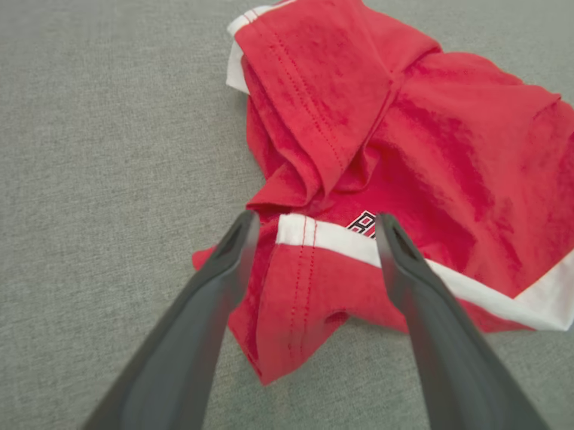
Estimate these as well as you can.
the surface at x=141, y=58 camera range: 21.0 centimetres
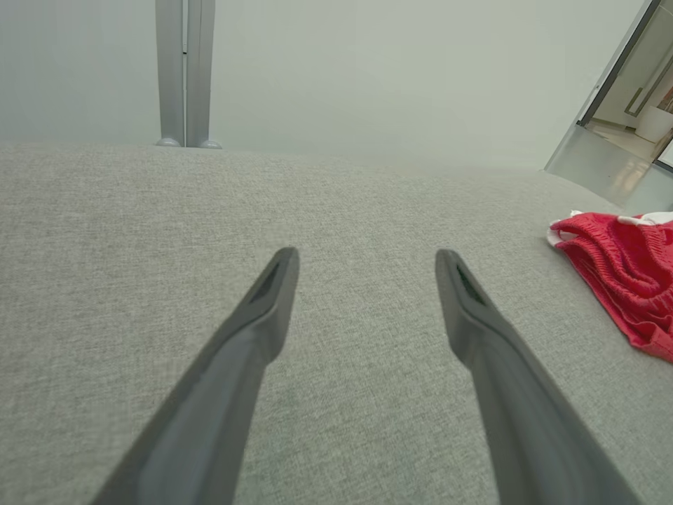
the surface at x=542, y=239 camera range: 31.3 centimetres
